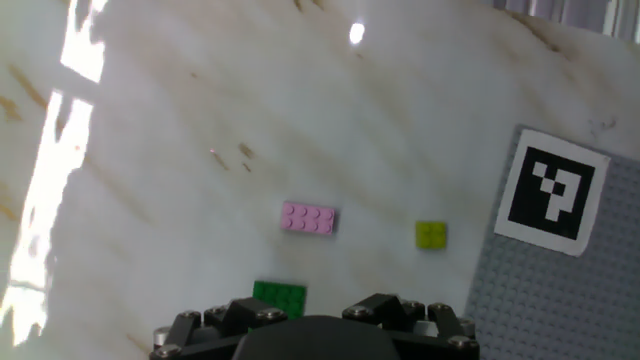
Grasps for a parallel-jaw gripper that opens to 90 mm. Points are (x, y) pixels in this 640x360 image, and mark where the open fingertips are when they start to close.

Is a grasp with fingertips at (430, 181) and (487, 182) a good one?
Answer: No

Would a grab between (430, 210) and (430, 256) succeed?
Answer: Yes

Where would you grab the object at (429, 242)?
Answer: [[400, 233], [457, 233]]

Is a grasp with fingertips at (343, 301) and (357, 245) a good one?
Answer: No

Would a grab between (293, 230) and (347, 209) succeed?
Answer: No

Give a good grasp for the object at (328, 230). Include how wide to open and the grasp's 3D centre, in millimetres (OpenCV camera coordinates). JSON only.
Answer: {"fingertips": [[302, 248], [310, 187]], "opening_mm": 38, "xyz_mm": [-10, 26, 282]}

